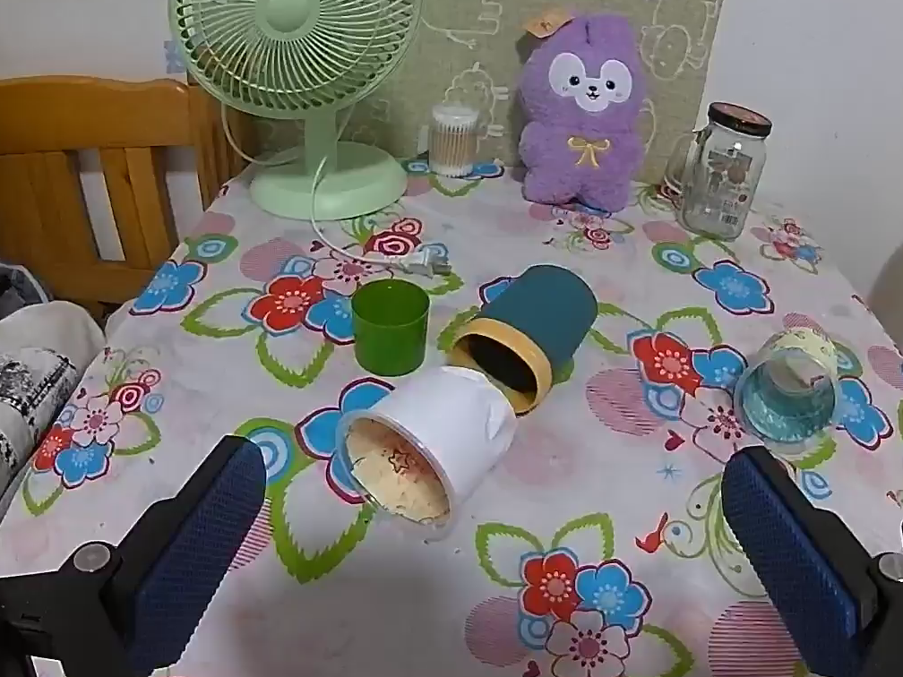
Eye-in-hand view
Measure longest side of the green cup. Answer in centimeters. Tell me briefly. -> around 6.8 centimetres
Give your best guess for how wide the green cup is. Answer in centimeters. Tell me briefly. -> About 4.7 centimetres, judging by the image.
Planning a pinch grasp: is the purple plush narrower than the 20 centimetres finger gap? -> Yes
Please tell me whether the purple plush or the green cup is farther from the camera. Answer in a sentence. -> The purple plush sits farther back.
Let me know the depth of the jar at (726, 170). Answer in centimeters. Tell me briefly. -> 54.4 centimetres or so.
